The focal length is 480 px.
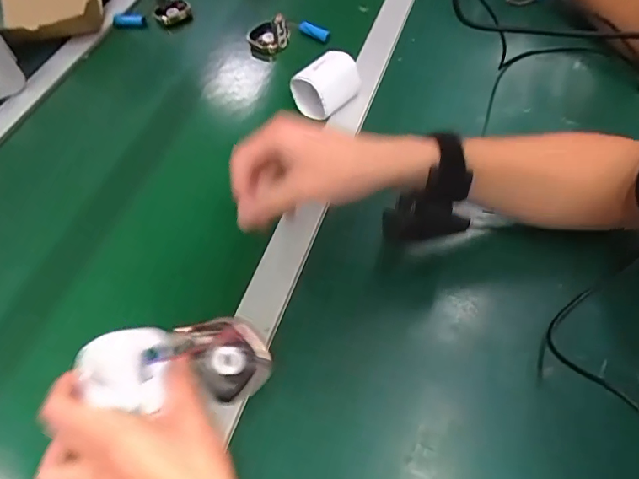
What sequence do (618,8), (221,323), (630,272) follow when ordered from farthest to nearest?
(618,8), (630,272), (221,323)

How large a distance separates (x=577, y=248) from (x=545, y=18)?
0.322 meters

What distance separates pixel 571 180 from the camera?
39.5cm

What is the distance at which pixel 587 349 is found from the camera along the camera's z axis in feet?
1.263

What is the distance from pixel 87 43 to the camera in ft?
2.452

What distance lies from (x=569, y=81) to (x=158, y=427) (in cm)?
58.9

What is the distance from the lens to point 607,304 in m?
0.397

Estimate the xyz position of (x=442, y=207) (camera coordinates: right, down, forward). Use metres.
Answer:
(0.101, -0.027, 0.396)

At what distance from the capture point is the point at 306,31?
0.698 m

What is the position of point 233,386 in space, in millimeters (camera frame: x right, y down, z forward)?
(-62, 105, 340)

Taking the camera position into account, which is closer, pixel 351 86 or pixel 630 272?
pixel 630 272

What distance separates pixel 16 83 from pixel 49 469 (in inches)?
23.27

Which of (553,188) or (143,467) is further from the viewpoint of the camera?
(553,188)

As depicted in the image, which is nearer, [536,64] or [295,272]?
[295,272]

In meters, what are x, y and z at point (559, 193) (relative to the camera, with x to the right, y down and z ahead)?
(0.202, -0.039, 0.402)

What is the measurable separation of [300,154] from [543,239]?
238mm

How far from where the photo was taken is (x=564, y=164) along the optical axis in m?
0.389

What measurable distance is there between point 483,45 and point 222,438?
44.7cm

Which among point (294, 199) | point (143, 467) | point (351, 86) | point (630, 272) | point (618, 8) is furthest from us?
point (618, 8)

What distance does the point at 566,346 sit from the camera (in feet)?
1.280

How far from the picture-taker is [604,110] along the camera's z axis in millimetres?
596

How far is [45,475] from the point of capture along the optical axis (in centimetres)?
30.8

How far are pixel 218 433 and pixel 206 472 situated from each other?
0.028 metres
